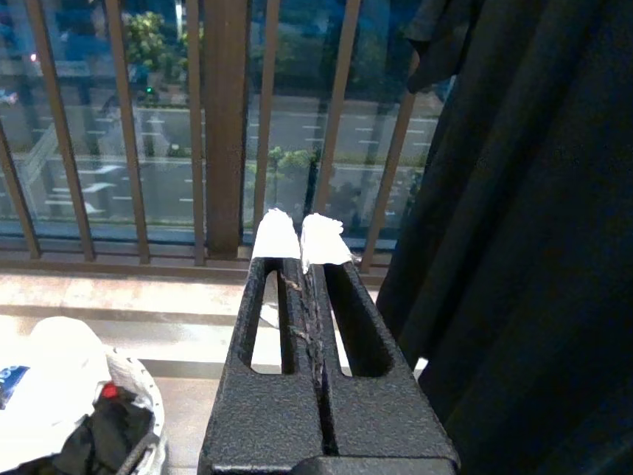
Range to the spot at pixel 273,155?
It's 95.2 cm away.
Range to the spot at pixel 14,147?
It's 89.5 cm away.
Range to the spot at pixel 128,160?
It's 89.7 cm away.
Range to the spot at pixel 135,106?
It's 86.0 cm away.
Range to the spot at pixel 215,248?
It's 109.3 cm away.
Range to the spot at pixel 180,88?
It's 85.2 cm away.
